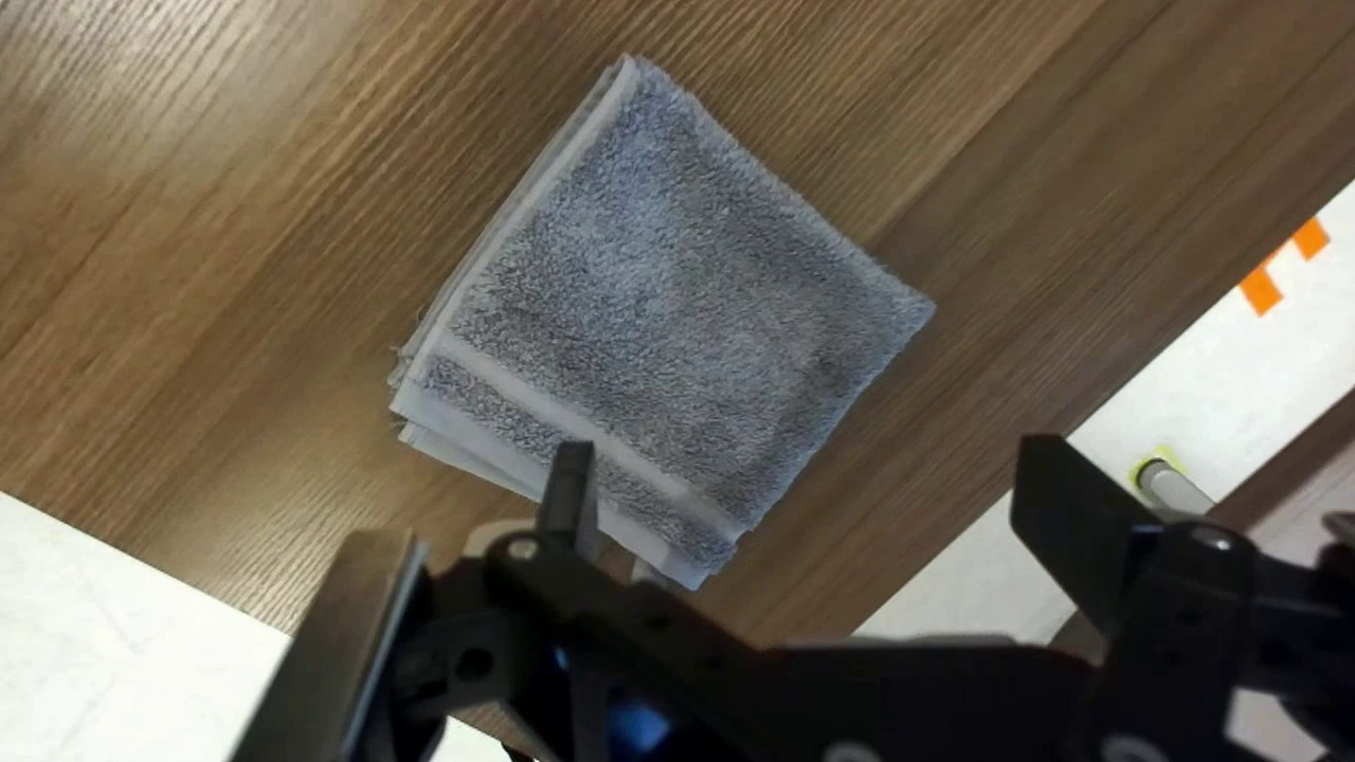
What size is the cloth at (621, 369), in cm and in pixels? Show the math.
Actual size ~ 16.8 cm
Edge pixels: (518, 494), (779, 180)
Size in pixels = sqrt((779 - 518)**2 + (494 - 180)**2) = 408 px
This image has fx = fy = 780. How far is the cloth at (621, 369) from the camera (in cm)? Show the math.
Distance from the camera = focal length * actual size / size in pixels = 780 * 16.8 / 408 = 32.1 cm
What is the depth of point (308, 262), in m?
0.294
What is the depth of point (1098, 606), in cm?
13.2
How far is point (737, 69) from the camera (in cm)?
29.4
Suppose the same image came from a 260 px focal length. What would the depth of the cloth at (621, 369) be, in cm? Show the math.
Distance from the camera = focal length * actual size / size in pixels = 260 * 16.8 / 408 = 10.7 cm
